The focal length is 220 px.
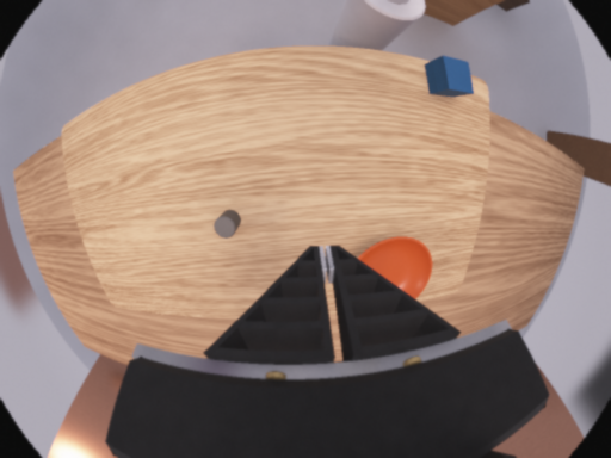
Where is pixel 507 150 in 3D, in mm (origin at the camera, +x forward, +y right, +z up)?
(217, 316, 122)

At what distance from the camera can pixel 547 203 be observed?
256mm

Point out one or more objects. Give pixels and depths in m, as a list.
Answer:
- cube [449, 76]: 0.150 m
- cylinder [227, 223]: 0.213 m
- bowl [401, 262]: 0.270 m

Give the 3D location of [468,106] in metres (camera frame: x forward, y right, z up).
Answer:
(0.195, 0.214, 0.160)

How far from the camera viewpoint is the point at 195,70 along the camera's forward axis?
0.563 feet

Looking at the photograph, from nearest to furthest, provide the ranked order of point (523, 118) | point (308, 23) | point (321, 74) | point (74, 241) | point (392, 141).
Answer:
1. point (321, 74)
2. point (392, 141)
3. point (74, 241)
4. point (308, 23)
5. point (523, 118)

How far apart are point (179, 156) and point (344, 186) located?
190 millimetres

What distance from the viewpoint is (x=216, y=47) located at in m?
0.80

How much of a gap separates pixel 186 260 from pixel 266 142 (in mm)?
183

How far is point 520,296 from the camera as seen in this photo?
355 millimetres

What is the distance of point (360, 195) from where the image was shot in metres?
0.24

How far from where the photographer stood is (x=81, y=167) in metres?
0.19

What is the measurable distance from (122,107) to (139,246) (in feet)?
0.63

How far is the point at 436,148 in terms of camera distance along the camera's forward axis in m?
0.22

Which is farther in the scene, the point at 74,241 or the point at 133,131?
the point at 74,241

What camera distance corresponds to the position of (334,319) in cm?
30.8

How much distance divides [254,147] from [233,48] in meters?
1.10

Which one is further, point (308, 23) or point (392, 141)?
point (308, 23)
